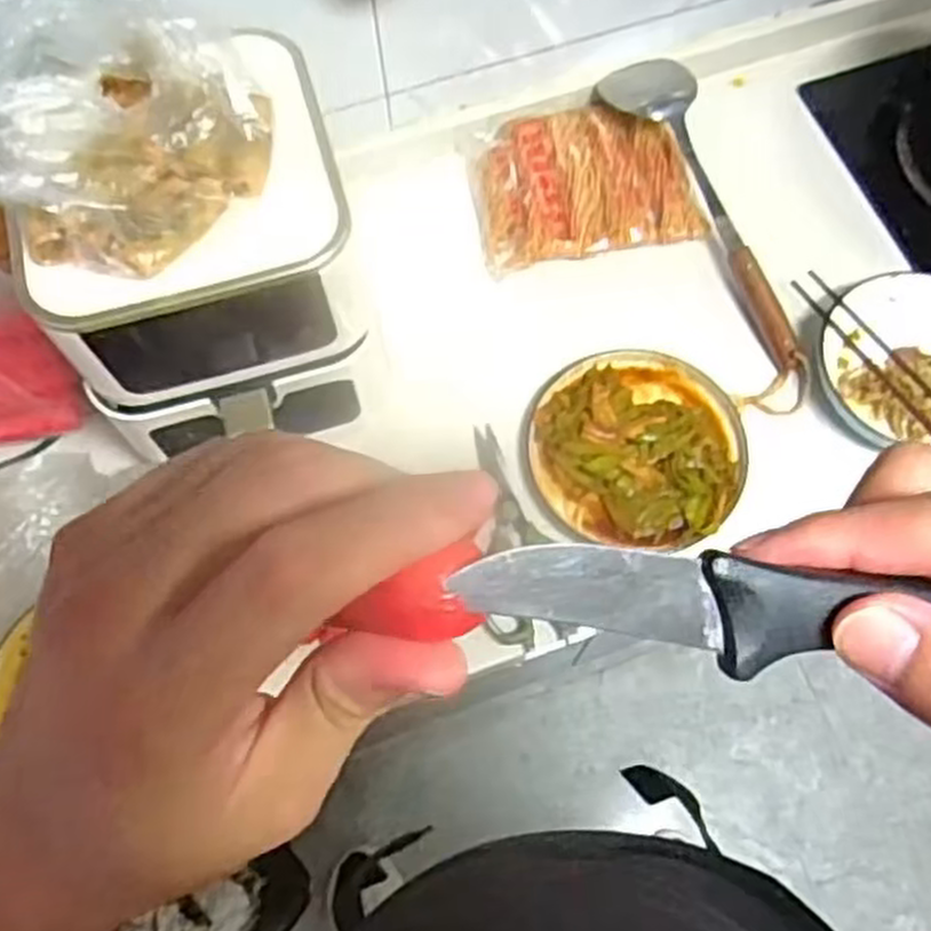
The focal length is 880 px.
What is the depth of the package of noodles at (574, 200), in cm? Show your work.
Edge pixels: (474, 205), (685, 166)
Actual size ~ 23.0 cm
Size in the image = sqrt((685 - 474)**2 + (205 - 166)**2) = 215 px
Depth = focal length * actual size / size in the image = 880 * 23.0 / 215 = 94.1 cm
